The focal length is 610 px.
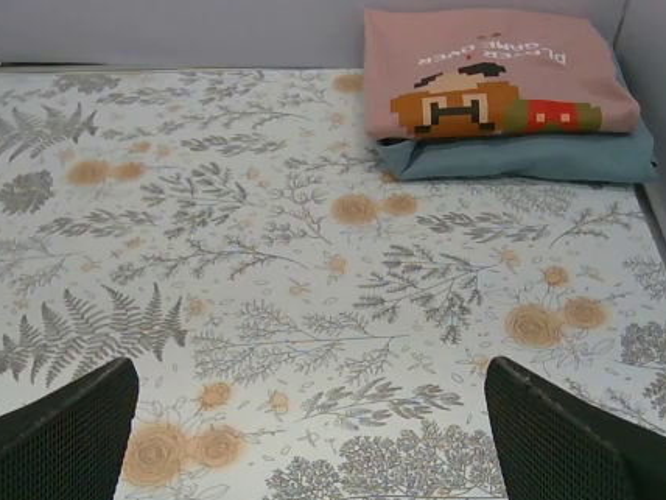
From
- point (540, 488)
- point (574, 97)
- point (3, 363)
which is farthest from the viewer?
point (574, 97)

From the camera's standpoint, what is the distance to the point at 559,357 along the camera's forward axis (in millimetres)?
426

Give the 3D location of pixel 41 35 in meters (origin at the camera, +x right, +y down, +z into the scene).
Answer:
(-0.350, -0.257, 0.736)

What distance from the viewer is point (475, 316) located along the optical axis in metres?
0.453

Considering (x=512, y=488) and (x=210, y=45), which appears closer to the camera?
(x=512, y=488)

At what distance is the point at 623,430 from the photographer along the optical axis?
0.097 metres

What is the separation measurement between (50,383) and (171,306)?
103 millimetres

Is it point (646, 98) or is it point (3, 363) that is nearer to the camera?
point (3, 363)

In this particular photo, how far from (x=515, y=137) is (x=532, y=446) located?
466 millimetres

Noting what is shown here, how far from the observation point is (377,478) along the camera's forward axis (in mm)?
368

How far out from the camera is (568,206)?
1.746ft

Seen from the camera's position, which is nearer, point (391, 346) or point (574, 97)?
point (391, 346)

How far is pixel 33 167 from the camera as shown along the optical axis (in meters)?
0.596

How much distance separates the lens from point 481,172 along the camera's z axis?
0.551 metres

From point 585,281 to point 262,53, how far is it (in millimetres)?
457

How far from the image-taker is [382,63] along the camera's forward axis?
61.6 cm

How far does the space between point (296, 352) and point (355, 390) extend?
0.052m

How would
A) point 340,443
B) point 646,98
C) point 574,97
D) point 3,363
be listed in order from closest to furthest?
1. point 340,443
2. point 3,363
3. point 574,97
4. point 646,98

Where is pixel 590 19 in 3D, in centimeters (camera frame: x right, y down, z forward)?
(27.9, -24.9, 68.5)

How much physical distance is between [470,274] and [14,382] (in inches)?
13.72

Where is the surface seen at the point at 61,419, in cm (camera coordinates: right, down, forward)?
(-4.7, 2.9, 10.2)

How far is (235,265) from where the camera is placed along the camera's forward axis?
496 mm

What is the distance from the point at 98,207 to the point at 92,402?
1.538 ft
